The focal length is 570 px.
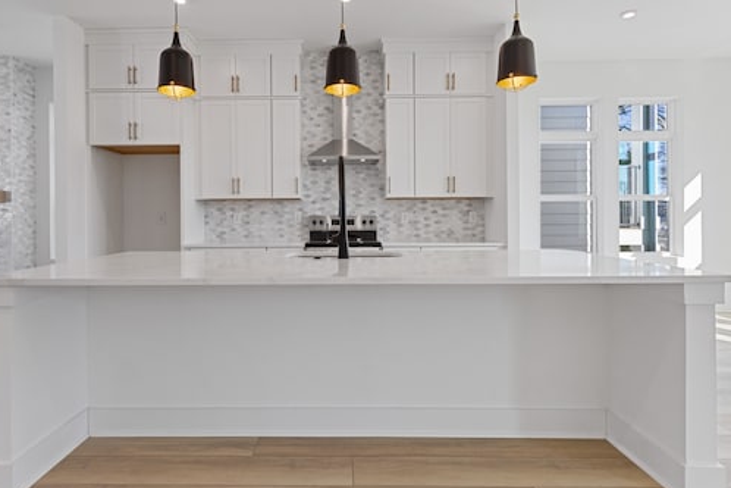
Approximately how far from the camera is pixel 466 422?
2.64 metres

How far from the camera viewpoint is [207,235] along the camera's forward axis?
5.51m

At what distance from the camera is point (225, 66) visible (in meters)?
5.06

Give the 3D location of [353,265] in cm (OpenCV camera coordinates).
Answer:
(-5, 9, 237)

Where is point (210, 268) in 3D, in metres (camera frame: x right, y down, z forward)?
(-0.59, 0.09, 2.16)

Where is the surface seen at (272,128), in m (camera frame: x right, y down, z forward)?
(-0.85, -1.05, 5.12)

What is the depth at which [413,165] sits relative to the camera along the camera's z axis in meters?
5.20

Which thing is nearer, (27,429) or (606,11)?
(27,429)

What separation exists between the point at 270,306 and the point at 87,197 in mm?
2962

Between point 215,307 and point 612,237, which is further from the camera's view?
point 612,237

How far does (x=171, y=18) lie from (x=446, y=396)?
3.62m

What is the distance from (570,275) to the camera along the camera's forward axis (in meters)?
1.93

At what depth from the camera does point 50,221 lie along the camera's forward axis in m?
5.89

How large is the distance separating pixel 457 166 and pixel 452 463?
3275 millimetres

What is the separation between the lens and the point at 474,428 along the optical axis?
8.65 feet

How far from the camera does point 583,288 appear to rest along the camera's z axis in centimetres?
260

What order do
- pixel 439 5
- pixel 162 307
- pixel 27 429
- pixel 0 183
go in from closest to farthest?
pixel 27 429
pixel 162 307
pixel 439 5
pixel 0 183

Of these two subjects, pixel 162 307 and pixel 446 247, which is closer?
pixel 162 307

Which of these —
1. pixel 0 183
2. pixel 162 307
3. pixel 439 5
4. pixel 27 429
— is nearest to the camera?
pixel 27 429

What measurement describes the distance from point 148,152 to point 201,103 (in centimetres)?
74

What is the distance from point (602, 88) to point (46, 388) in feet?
18.7

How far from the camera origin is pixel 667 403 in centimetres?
220

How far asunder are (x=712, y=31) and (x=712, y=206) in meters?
1.88
